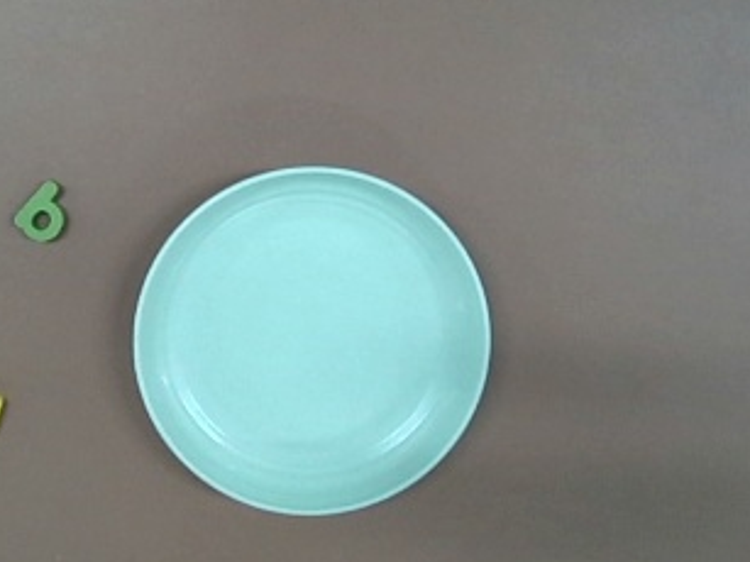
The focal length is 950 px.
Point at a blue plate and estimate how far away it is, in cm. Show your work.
Pixel: (313, 316)
Edge pixels: (135, 342), (489, 342)
Size in pixels = 489 − 135 = 354 px
Physical size ≈ 19.8 cm
Depth = focal length × physical size / size in pixels = 950 × 19.8 / 354 = 53.1 cm
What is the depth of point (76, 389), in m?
0.556
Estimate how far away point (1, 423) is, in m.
0.558
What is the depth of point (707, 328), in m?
0.555
